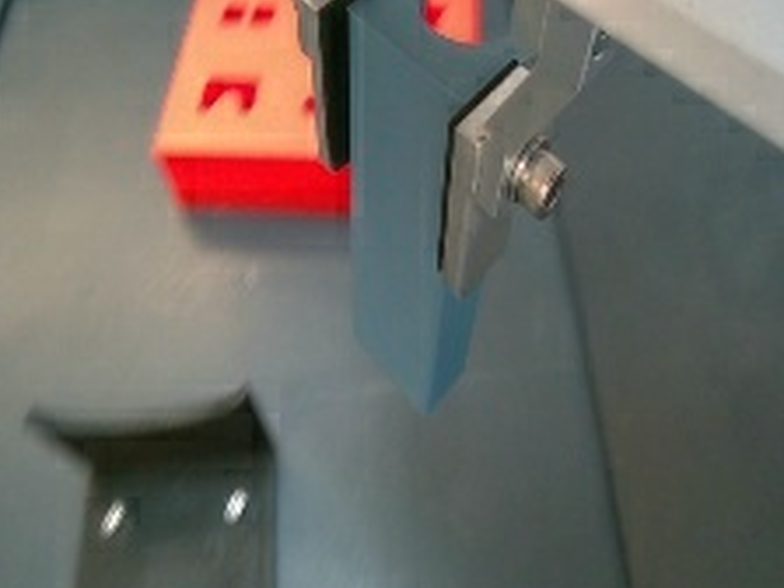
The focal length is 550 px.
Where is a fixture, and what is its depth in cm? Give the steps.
Position in the image: (155, 551)
Edge pixels: (82, 549), (274, 549)
Apparent size = 274 - 82 = 192 px
True size ≈ 11.8 cm
Distance from the camera = focal length · true size / apparent size = 550 · 11.8 / 192 = 33.8 cm
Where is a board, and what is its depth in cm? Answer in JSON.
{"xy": [278, 75], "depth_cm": 41.1}
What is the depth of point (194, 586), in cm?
31.7
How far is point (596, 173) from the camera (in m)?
0.39
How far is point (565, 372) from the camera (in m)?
0.36
